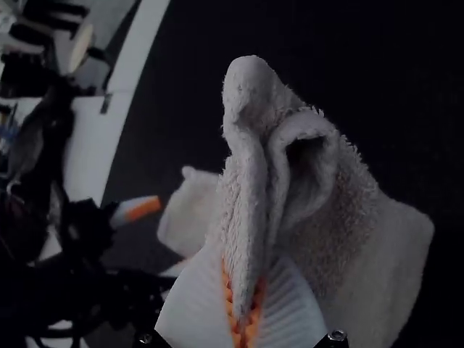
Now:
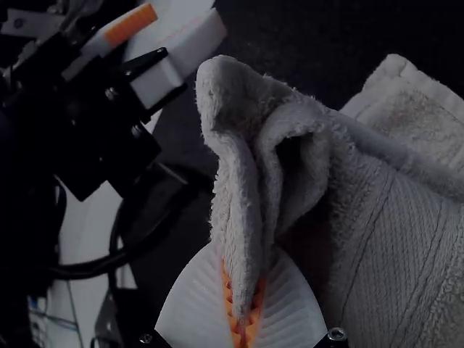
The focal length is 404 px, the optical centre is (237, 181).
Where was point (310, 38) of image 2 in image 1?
[167, 168]
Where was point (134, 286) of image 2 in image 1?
out of view
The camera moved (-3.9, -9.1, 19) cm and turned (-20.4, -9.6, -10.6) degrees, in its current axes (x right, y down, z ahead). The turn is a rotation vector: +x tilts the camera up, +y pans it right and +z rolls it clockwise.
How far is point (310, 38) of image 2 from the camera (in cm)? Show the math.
Same point in image 1: (167, 168)
Lens distortion: too large to triangulate
Depth by eye ≈ 27.0 cm
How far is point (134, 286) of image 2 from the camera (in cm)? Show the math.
Same point in image 1: out of view, so can't triangulate
Depth by eye ≈ 45.3 cm
